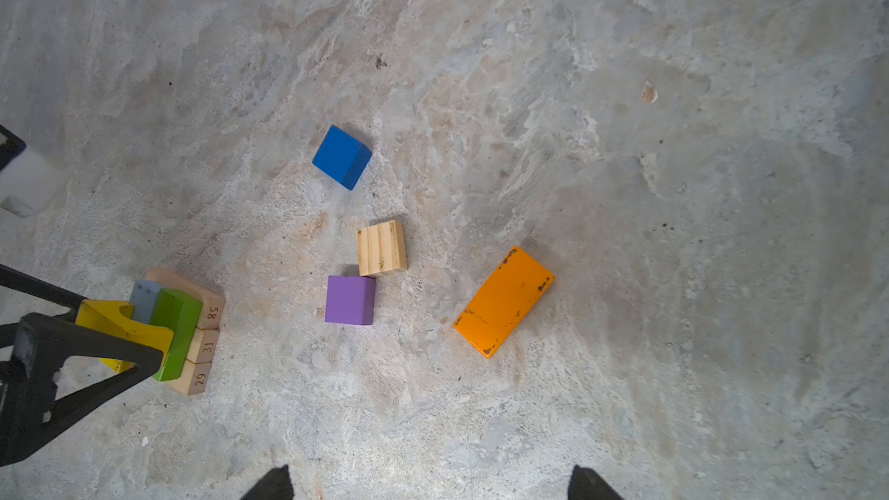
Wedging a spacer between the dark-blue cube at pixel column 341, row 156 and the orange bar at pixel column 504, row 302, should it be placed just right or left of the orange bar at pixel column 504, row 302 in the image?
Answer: left
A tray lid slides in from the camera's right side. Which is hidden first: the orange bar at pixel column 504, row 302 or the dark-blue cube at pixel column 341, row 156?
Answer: the orange bar
